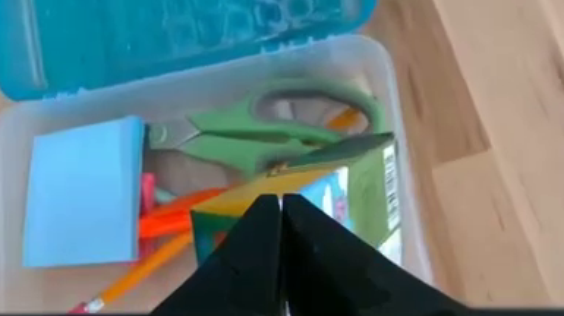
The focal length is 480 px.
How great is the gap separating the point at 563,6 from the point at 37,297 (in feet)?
1.03

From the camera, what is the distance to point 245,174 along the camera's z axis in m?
0.23

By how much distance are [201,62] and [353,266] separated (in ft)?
0.68

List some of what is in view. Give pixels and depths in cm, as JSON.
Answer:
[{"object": "green-handled scissors", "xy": [265, 132], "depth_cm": 23.6}]

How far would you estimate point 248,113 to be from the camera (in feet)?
0.80

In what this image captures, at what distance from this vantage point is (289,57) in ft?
0.82

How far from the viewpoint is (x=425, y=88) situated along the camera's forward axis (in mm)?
237

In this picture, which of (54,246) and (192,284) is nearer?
(192,284)

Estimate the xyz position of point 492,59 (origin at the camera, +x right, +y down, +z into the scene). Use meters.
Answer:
(0.100, -0.048, 0.233)

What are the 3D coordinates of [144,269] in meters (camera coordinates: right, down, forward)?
(-0.072, 0.058, 0.244)

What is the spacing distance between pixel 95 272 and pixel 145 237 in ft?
0.15

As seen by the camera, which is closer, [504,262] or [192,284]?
[192,284]

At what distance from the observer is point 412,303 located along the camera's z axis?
0.204ft

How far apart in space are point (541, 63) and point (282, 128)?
4.90 inches

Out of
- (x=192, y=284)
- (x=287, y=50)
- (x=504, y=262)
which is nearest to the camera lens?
(x=192, y=284)

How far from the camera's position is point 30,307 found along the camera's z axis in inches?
10.41

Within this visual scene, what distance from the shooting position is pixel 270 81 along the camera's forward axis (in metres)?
0.25

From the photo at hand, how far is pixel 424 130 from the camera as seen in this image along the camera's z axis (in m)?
0.23
